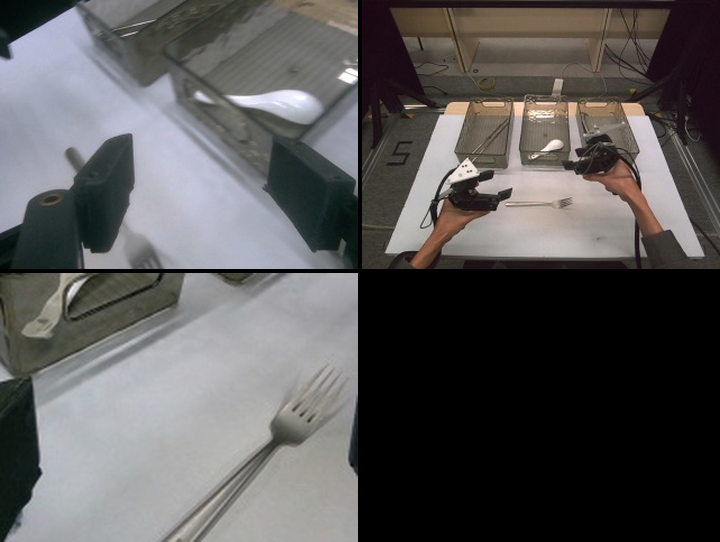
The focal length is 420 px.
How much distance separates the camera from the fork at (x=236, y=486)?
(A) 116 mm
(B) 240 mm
B
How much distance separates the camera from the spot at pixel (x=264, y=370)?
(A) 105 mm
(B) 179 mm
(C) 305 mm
C
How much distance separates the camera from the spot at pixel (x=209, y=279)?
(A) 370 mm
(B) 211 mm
A
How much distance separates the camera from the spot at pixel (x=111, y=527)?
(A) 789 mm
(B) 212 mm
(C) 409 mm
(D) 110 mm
B
